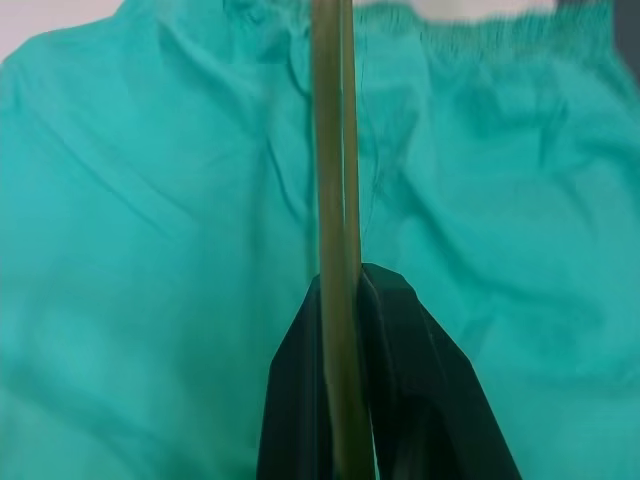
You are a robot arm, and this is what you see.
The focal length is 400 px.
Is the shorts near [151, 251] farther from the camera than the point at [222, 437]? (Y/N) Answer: Y
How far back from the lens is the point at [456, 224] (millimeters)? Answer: 165 mm.
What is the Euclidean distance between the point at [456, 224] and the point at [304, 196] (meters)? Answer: Looks like 0.065 m.
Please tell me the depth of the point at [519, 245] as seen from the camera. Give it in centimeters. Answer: 16.2 cm, roughly.
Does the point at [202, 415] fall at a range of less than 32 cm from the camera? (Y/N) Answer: Y
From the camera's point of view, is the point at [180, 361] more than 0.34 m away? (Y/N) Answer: N
